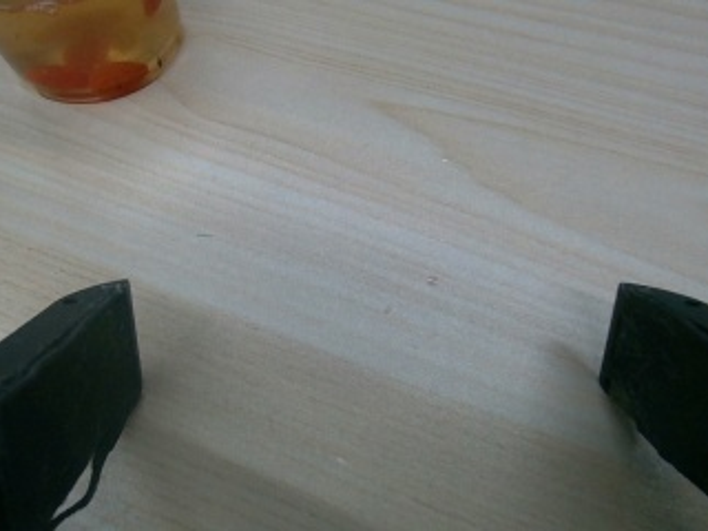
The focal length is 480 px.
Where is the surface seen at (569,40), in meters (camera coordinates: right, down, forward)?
(0.064, -0.067, 0.147)

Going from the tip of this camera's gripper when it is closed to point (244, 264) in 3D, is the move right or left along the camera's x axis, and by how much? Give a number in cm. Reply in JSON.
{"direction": "left", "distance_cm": 2.7}

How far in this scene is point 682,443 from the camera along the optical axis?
73 mm

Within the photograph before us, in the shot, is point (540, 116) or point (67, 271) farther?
point (540, 116)

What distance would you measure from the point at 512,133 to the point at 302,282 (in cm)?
6.9

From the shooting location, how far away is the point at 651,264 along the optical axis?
113 mm

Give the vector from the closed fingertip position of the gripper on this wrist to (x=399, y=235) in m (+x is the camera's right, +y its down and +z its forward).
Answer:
(0.009, -0.013, 0.001)

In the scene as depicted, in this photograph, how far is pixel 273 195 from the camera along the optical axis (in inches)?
4.60

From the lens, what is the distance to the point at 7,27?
107mm

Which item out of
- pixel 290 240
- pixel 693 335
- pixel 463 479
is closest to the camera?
pixel 693 335

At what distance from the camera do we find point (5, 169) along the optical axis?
4.60 inches

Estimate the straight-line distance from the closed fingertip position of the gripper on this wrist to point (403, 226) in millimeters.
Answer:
18

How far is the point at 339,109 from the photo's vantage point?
0.429 feet

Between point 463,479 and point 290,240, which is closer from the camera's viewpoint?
point 463,479

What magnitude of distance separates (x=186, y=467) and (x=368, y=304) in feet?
0.158

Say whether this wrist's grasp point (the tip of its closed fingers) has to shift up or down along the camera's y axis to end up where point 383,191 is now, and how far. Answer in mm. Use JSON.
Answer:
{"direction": "up", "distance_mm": 25}

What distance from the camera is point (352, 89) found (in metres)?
0.134

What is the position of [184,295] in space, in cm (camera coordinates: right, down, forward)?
(-3.7, 0.7, 10.4)

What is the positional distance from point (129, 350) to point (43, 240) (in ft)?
0.173

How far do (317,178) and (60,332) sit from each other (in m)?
0.073

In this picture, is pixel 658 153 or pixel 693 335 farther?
pixel 658 153

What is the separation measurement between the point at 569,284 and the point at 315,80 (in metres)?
0.085

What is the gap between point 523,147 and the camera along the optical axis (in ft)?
0.417

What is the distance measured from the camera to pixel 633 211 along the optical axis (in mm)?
120

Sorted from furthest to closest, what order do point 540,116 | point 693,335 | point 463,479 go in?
point 540,116, point 463,479, point 693,335

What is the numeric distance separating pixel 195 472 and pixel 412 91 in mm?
109

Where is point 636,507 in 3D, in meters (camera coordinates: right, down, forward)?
(0.051, 0.044, 0.090)
